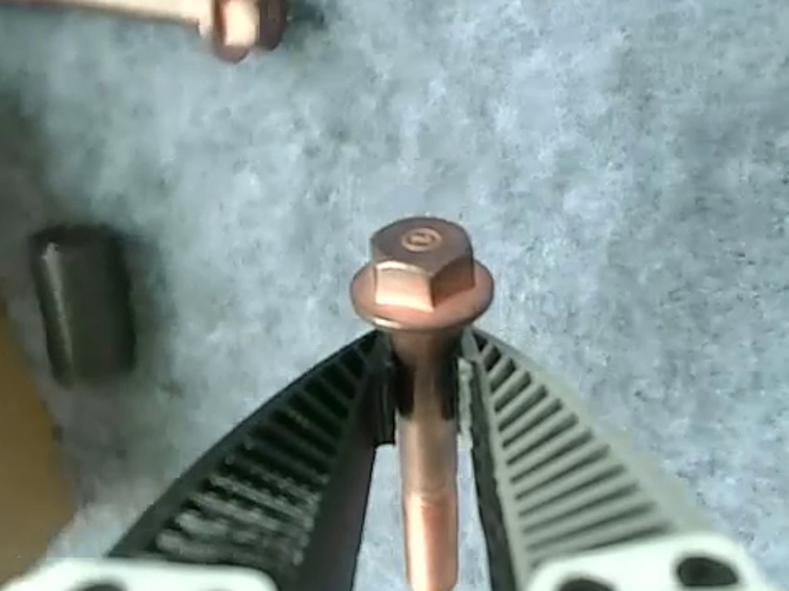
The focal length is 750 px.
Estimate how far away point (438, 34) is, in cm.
14.7
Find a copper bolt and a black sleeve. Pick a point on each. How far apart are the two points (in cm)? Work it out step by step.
Copper bolt: at (421, 278), depth ~ 10.4 cm
Black sleeve: at (85, 300), depth ~ 16.3 cm
Offset in the image plane ~ 7.5 cm
Depth offset = 16.3 - 10.4 = 5.9 cm
Straight-line distance = sqrt(offset in the image plane**2 + depth offset**2) = sqrt(7.5**2 + 5.9**2) = 9.5 cm
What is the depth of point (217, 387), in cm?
18.2
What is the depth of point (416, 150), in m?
0.156
